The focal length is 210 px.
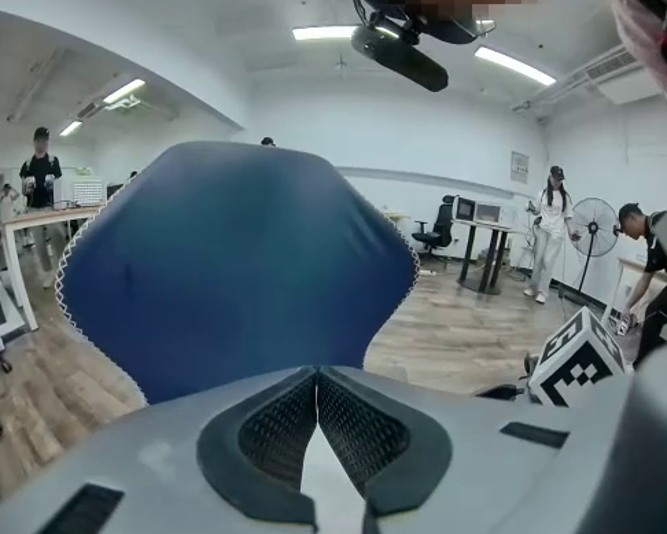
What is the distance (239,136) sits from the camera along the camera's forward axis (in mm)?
2997

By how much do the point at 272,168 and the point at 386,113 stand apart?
11.684 feet

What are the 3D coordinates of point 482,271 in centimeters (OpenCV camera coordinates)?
(232.2, 6.6, 292.3)

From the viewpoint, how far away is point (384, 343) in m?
1.13

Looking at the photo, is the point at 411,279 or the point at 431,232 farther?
the point at 431,232

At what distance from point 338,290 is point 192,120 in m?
4.70

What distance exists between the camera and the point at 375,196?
332.8 cm

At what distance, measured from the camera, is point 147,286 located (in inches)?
6.45

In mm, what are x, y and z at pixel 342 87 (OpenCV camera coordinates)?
(211, -2872, 2709)

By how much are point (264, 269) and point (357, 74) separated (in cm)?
392.5

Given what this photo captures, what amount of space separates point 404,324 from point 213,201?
4.499 ft

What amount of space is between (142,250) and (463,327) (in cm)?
168.9

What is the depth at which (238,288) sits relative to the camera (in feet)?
0.76

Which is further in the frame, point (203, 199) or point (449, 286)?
point (449, 286)

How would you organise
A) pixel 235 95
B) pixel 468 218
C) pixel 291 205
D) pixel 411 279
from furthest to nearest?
pixel 235 95 > pixel 468 218 > pixel 411 279 > pixel 291 205

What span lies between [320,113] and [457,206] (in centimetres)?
253.6

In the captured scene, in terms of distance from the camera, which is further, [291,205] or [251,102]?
[251,102]

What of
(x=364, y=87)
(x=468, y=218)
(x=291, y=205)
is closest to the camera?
(x=291, y=205)

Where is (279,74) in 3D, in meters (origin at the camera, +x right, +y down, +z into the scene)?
(-0.798, -3.142, 2.567)

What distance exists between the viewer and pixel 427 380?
2.852ft

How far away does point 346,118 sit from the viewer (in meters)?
2.89

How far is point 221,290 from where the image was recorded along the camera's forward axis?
0.719ft

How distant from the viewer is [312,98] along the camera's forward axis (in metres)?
2.79
